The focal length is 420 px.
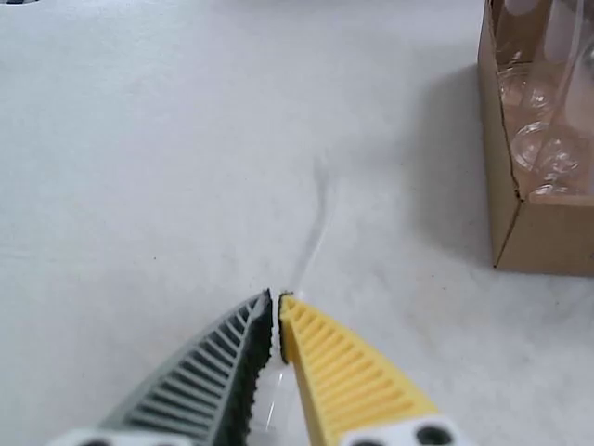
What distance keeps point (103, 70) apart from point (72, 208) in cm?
15.3

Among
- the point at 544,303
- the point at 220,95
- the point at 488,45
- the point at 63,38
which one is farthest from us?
the point at 63,38

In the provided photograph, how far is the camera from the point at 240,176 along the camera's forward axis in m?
0.27

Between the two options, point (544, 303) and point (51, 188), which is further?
point (51, 188)

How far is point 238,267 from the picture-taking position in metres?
0.23

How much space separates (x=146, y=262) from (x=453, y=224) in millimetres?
170

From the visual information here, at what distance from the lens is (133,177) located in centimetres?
28.5

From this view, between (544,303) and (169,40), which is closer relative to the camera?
(544,303)

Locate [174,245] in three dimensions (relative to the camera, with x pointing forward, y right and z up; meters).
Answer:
(0.244, -0.072, -0.013)

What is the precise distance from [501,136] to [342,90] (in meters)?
0.13

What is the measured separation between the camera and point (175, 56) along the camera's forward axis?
14.05 inches

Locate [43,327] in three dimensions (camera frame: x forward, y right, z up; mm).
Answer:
(229, -139, -57)

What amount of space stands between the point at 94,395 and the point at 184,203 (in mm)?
115

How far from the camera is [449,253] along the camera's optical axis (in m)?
0.21

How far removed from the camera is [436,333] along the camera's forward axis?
0.19m

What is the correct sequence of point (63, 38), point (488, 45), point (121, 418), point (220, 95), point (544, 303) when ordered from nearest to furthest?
point (121, 418) < point (544, 303) < point (488, 45) < point (220, 95) < point (63, 38)

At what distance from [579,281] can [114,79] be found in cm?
35.9

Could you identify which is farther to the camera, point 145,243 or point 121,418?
point 145,243

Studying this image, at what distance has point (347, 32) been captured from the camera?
333mm

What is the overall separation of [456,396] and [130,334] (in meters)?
0.16

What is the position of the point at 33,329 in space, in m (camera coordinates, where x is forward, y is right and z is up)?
(0.230, -0.145, -0.058)

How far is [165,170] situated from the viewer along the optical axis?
11.08 inches

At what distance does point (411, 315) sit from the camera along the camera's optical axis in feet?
0.63
